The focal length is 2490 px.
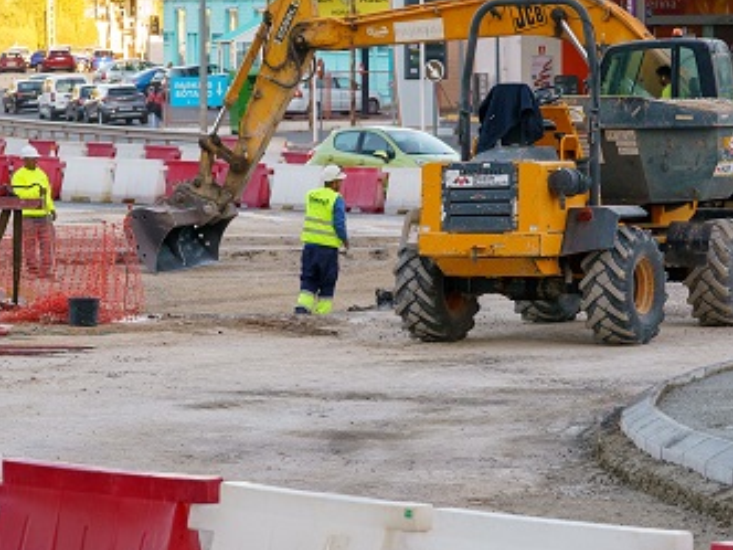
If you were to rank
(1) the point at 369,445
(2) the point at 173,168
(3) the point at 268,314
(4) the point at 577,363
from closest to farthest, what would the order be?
1. (1) the point at 369,445
2. (4) the point at 577,363
3. (3) the point at 268,314
4. (2) the point at 173,168

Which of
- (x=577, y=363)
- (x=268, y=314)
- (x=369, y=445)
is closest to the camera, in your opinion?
(x=369, y=445)

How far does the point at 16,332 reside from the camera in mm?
25106

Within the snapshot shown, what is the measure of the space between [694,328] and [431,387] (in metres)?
5.33

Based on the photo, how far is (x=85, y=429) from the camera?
1711 centimetres

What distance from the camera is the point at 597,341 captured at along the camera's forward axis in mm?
22862

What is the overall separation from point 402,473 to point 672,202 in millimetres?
9556

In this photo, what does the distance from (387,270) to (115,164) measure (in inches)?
620

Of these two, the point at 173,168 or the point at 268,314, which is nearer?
the point at 268,314

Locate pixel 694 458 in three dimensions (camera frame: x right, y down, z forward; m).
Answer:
(1.89, 1.06, 14.37)

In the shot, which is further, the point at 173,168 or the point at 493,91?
the point at 173,168

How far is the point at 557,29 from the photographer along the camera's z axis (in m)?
24.8

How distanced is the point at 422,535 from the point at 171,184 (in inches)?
1460

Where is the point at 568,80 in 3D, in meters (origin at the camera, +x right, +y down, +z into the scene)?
(2.55, -2.45, 31.34)

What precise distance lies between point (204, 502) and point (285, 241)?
1140 inches

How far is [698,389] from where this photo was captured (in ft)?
57.2

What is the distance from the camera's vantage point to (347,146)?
4468cm

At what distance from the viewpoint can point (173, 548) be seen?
9.42 m

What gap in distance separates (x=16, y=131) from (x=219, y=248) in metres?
42.9

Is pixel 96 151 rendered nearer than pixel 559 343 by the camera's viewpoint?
No

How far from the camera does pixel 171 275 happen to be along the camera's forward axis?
31655 mm

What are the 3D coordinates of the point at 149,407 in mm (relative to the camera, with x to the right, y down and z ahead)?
(-1604, 977, 18392)

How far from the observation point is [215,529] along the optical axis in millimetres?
9308
